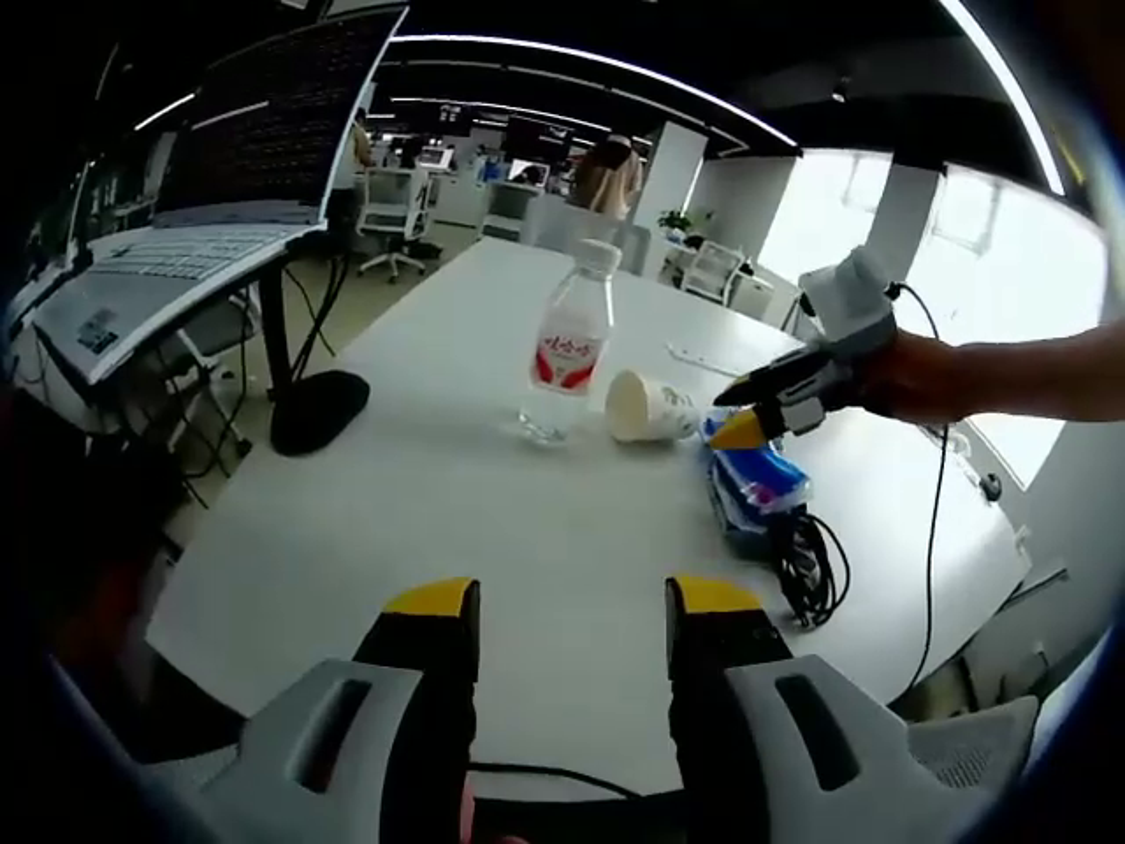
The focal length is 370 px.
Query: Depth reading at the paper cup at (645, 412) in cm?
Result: About 32.7 cm from the camera.
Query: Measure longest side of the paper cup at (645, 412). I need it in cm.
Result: It measures roughly 8.6 cm.
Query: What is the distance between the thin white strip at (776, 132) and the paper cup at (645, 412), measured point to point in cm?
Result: Around 512.8 cm.
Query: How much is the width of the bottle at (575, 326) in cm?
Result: I'd put it at 4.9 cm.
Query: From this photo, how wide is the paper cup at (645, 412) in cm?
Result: Probably around 5.5 cm.
